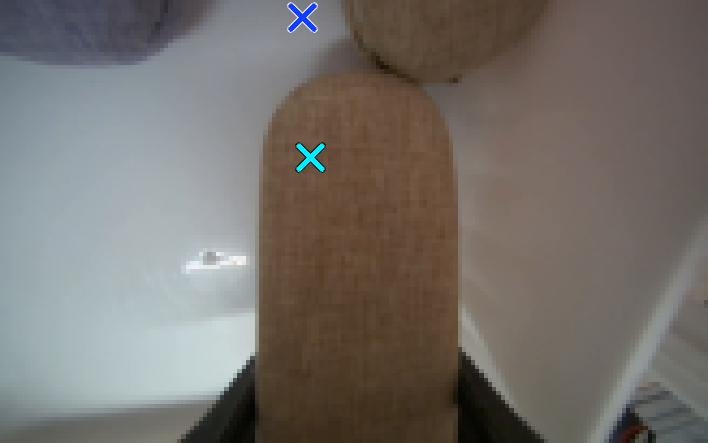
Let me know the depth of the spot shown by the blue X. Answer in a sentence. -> Along the camera's viewing axis, the spot shown by the blue X is 8.1cm out.
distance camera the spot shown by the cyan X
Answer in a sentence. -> The spot shown by the cyan X is at a depth of 6.4cm.
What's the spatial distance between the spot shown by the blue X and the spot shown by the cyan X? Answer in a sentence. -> A string stretched from the spot shown by the blue X to the spot shown by the cyan X would measure 5.0cm.
